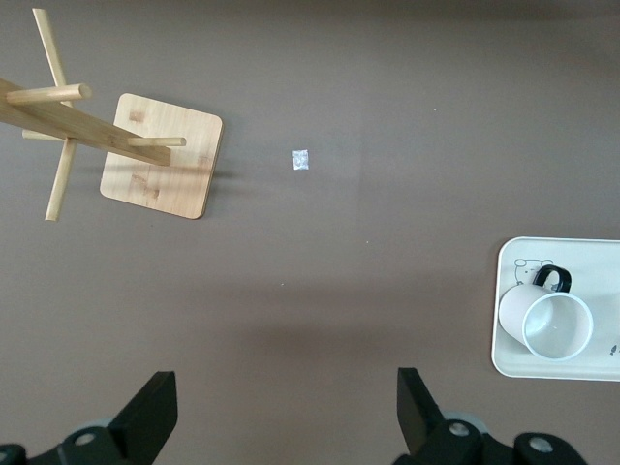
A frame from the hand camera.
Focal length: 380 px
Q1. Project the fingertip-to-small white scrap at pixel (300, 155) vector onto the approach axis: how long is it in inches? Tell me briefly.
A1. 16.6 in in the pointing direction.

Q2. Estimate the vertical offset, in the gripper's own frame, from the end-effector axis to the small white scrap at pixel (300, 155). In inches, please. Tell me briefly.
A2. About 5.9 in up.

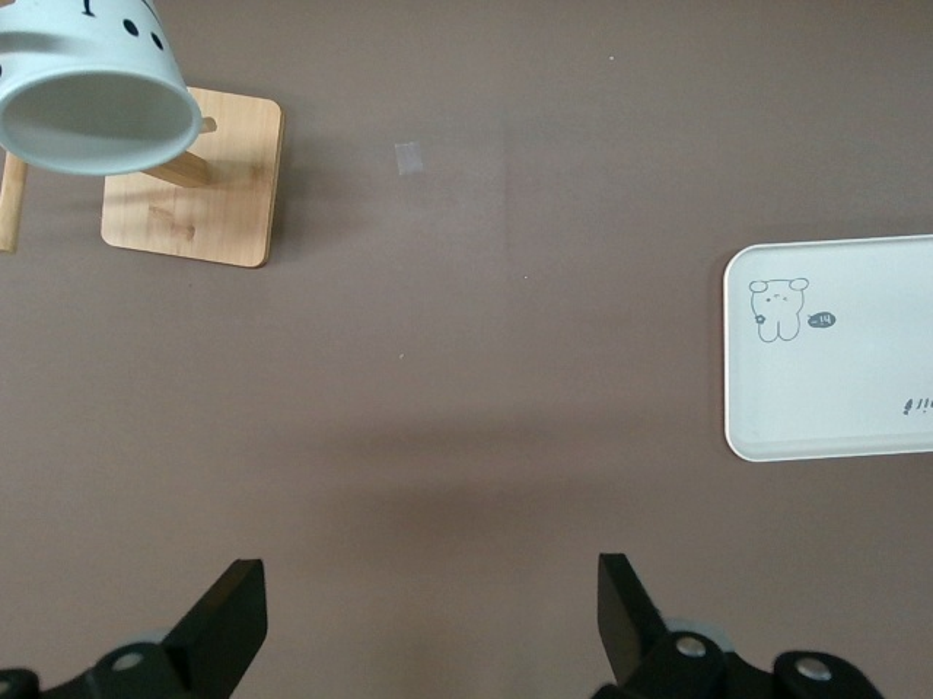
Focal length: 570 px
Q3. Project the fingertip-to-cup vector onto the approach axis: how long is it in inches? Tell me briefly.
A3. 6.8 in in the pointing direction.

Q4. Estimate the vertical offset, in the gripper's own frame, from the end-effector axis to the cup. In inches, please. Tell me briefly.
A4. About 7.3 in up.

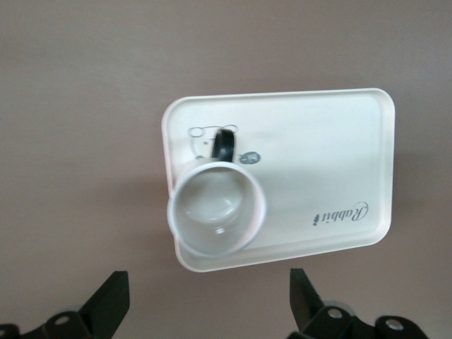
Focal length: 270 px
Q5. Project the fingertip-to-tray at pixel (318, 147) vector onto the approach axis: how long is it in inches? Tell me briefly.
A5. 8.2 in in the pointing direction.

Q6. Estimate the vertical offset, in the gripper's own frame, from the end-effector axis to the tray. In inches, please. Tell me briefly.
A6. About 3.0 in up.

